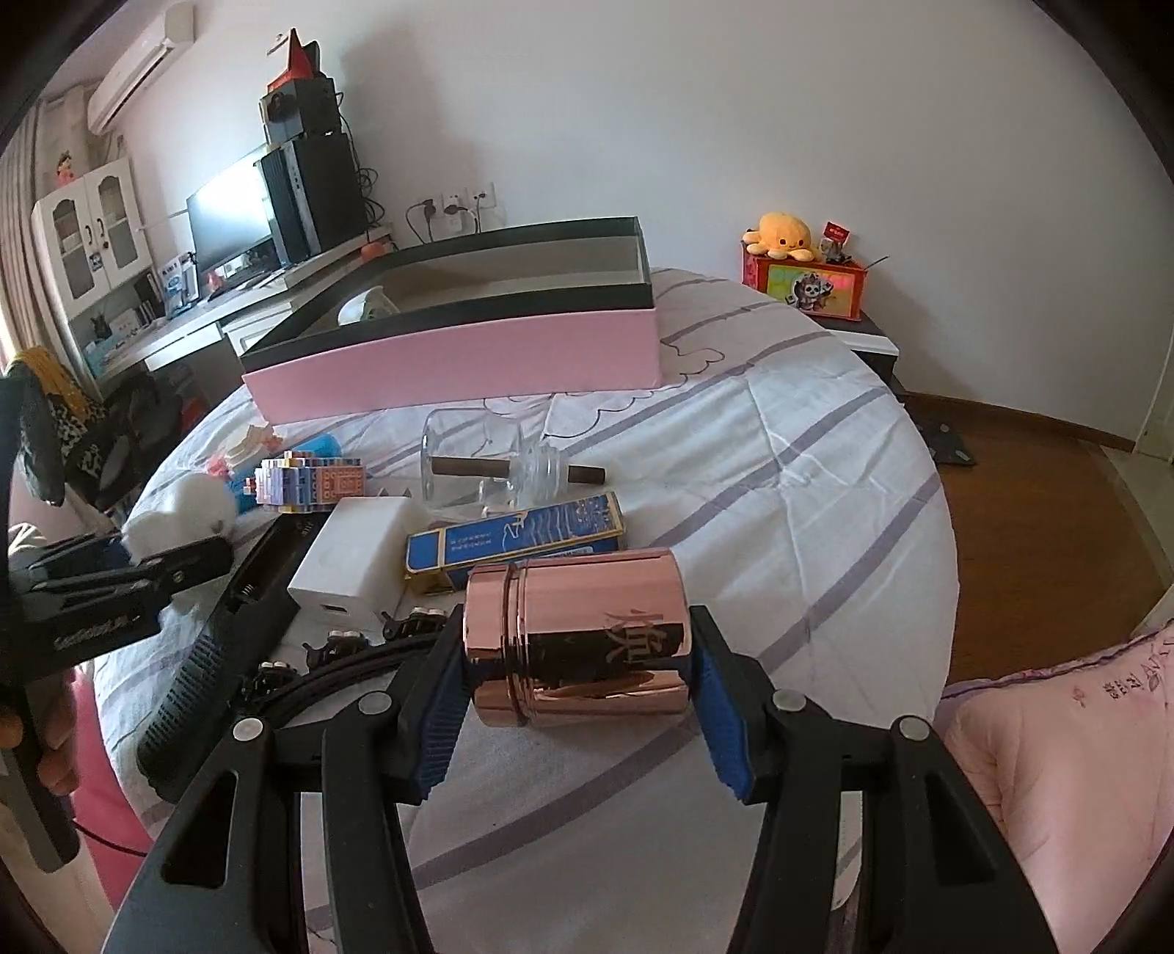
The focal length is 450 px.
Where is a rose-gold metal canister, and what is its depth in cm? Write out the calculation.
Position in the image: (564, 637)
Edge pixels: (465, 649), (690, 628)
Size in pixels = √((690 − 465)² + (649 − 628)²) = 226 px
Real size ≈ 4.9 cm
Distance from the camera = focal length × real size ÷ size in pixels = 450 × 4.9 ÷ 226 = 9.8 cm
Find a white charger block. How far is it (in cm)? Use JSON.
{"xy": [348, 577], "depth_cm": 13.9}
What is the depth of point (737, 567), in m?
0.146
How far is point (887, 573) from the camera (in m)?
0.134
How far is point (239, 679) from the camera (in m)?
0.120
